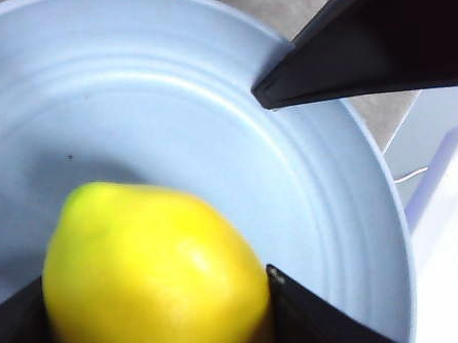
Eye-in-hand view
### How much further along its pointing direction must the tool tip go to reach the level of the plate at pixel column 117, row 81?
10.0 cm

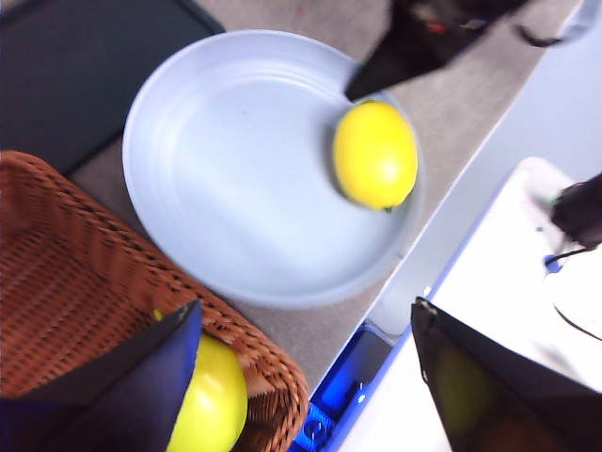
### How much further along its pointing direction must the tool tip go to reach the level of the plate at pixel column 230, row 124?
28.9 cm

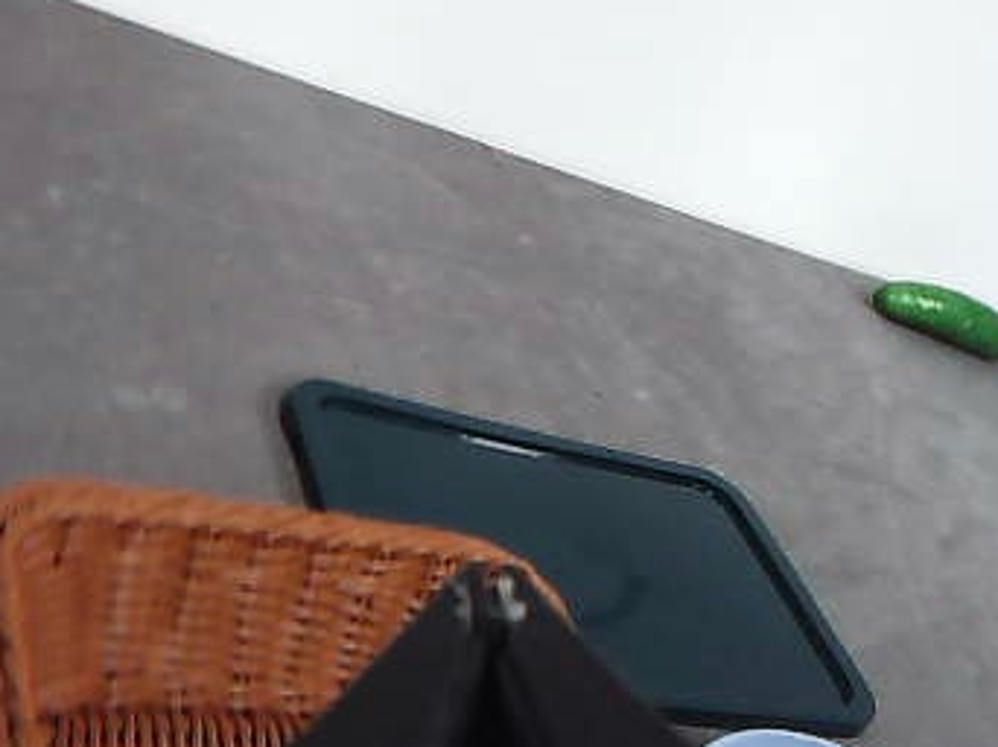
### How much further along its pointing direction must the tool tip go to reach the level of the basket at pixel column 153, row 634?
21.1 cm

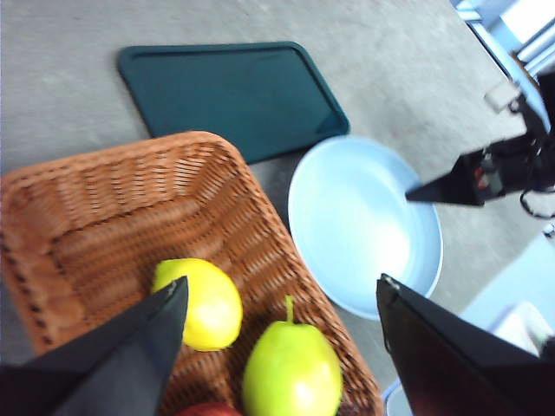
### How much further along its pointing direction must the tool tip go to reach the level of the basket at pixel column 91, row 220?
18.5 cm

